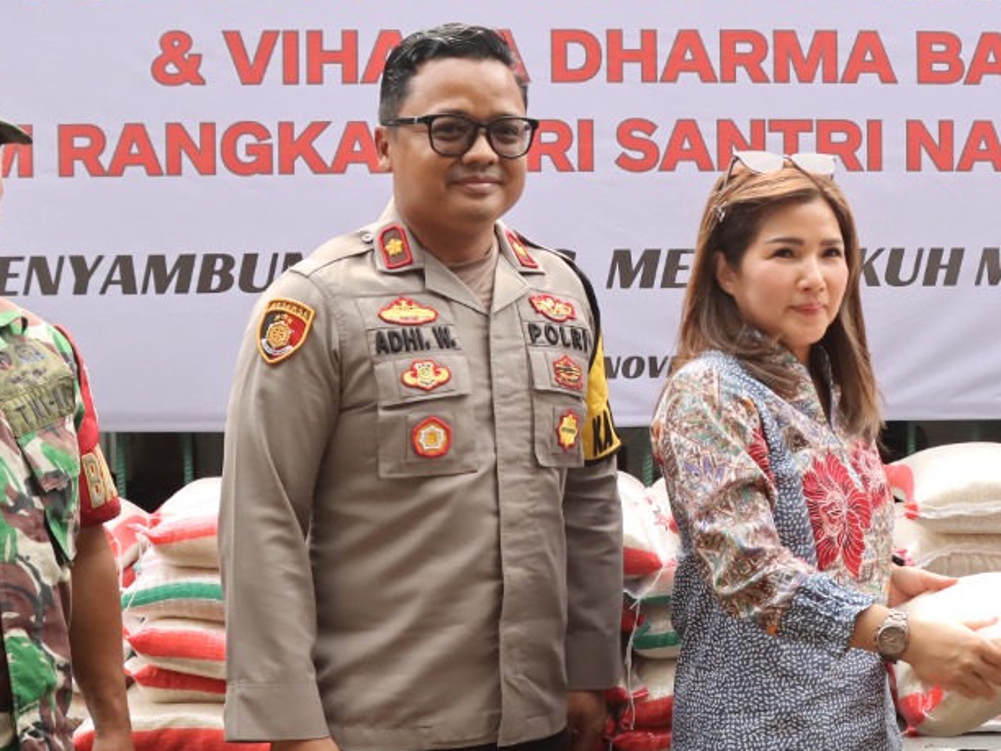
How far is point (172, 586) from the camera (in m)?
3.29
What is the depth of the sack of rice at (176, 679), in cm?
325.6
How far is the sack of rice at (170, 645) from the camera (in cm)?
324.0
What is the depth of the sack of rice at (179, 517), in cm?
332.4
